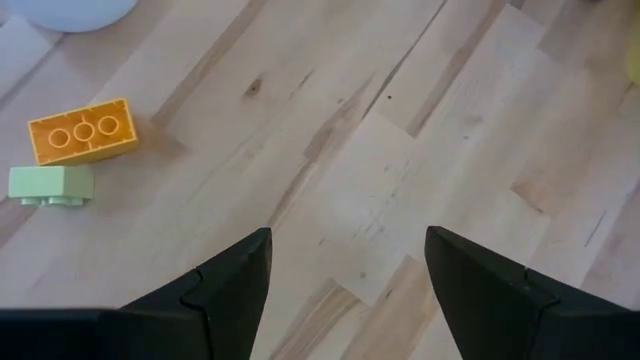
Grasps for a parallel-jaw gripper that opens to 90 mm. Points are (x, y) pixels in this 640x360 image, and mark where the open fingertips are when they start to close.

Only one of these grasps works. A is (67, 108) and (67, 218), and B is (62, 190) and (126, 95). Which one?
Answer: A

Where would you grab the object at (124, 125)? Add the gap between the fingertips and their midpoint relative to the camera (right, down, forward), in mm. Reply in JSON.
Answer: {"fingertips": [[79, 105], [103, 210]], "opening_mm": 80, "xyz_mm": [-167, -19, 231]}

